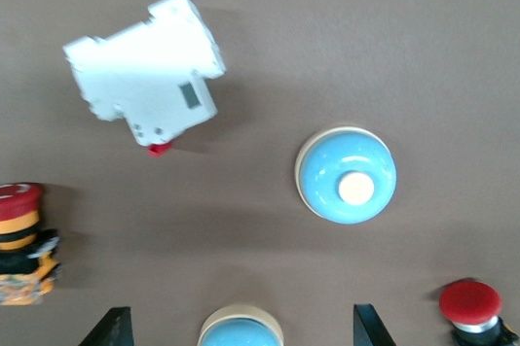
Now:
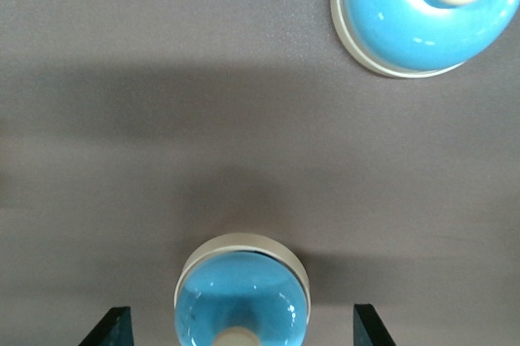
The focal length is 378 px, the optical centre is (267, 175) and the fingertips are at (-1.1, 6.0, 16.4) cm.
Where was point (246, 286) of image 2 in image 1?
[243, 340]
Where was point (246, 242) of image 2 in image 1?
[243, 312]
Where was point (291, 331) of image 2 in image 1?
out of view
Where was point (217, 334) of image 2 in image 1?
out of view
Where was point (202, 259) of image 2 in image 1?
[215, 323]
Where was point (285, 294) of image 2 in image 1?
[267, 345]
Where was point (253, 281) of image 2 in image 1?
[247, 337]
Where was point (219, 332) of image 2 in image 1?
out of view
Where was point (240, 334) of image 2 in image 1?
out of view
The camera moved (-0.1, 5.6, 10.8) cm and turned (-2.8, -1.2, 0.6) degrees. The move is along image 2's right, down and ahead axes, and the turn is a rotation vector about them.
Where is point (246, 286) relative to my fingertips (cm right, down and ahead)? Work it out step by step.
In image 1: (243, 340)
Lens distortion: small, but the parallax is too slight for a reliable depth
Depth ≈ 15.2 cm
Right of the camera = (x - centre x) * depth / focal length = (246 - 267) * 15.2 / 378 = -0.8 cm
Down from the camera = (y - centre y) * depth / focal length = (286 - 175) * 15.2 / 378 = 4.5 cm
From the fingertips = (right, down, depth) - fingertips = (-0.8, 4.5, 15.2) - (-1.1, 6.0, 16.4) = (0.3, -1.5, -1.2) cm
Between the fingers? maybe
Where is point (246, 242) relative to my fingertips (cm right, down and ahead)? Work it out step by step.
In image 1: (243, 312)
Lens distortion: small
Without the rotation = (243, 312) rotated by (2.8, 1.2, -0.6) degrees = (253, 292)
Disparity in y = 292 - 242 = 50 px
Pixels from centre = 292 - 175 = 117 px
Depth = (focal length * move down - pixels from centre * move ahead) / disparity = (378 * 5.6 - 117 * 10.8) / 50 = (2116.8 - 1263.6) / 50 = 853.2 / 50 = 17.1 cm
Right of the camera = (x - centre x) * depth / focal length = (246 - 267) * 17.1 / 378 = -1.0 cm
Down from the camera = (y - centre y) * depth / focal length = (242 - 175) * 17.1 / 378 = 3.0 cm
From the fingertips = (right, down, depth) - fingertips = (-1.0, 3.0, 17.1) - (-1.1, 6.0, 16.4) = (0.1, -3.0, 0.7) cm
Between the fingers? no
